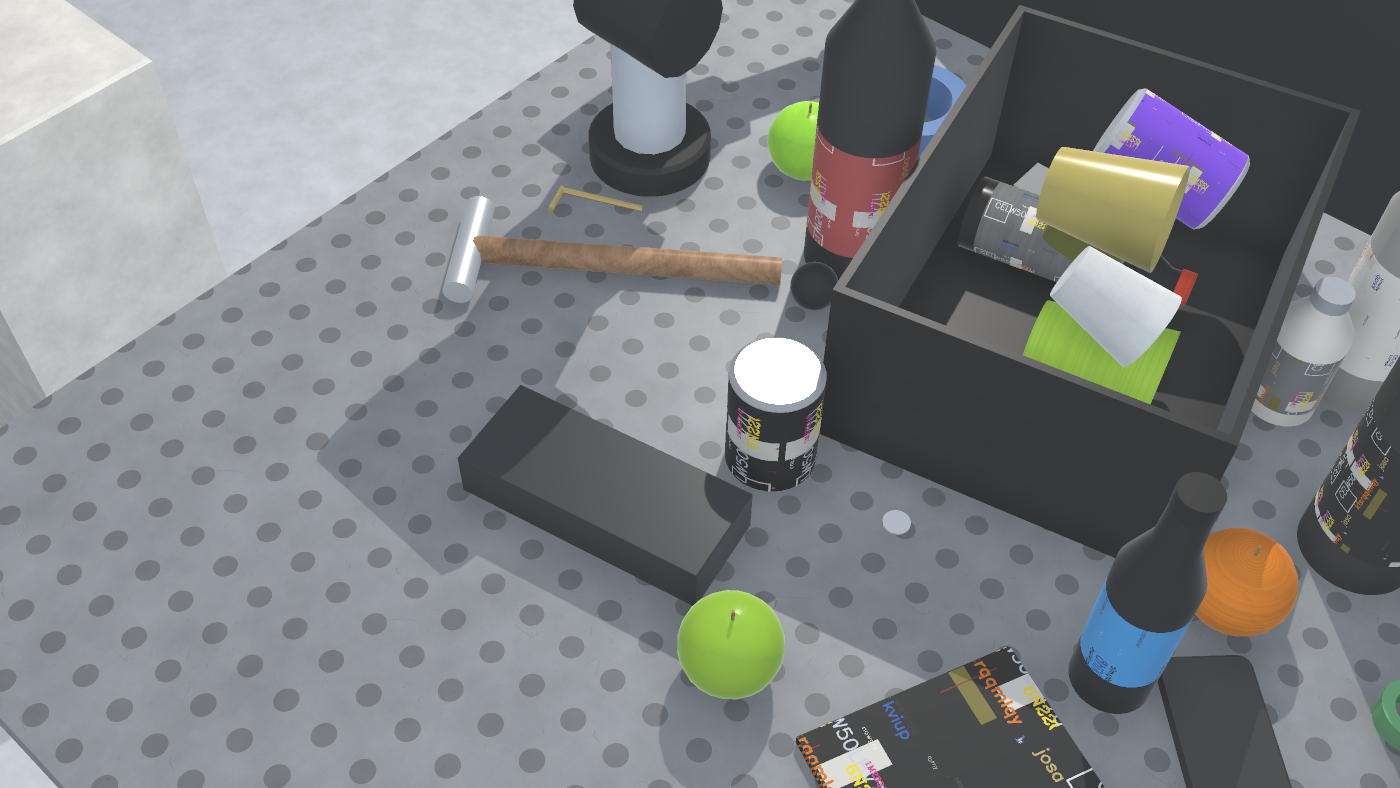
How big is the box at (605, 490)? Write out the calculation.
Actual size: about 21.8 cm
Opposite edges: (482, 429), (730, 553)
Apparent size = sqrt((730 - 482)^2 + (553 - 429)^2) = 277 px
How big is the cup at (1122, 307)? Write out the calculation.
Actual size: about 8.3 cm
Opposite edges: (1071, 264), (1157, 336)
Apparent size = sqrt((1157 - 1071)^2 + (336 - 264)^2) = 112 px
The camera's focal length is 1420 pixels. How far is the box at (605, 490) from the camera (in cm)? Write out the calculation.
Distance = focal length * actual size / apparent size = 1420 * 21.8 / 277 = 111.8 cm
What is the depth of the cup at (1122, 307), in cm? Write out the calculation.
Distance = focal length * actual size / apparent size = 1420 * 8.3 / 112 = 105.2 cm
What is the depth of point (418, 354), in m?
1.218
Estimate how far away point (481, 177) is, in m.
1.361
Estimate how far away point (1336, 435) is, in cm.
117.9
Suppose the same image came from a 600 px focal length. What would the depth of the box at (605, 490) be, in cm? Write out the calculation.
Distance = focal length * actual size / apparent size = 600 * 21.8 / 277 = 47.2 cm
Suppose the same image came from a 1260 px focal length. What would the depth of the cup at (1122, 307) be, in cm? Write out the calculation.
Distance = focal length * actual size / apparent size = 1260 * 8.3 / 112 = 93.4 cm
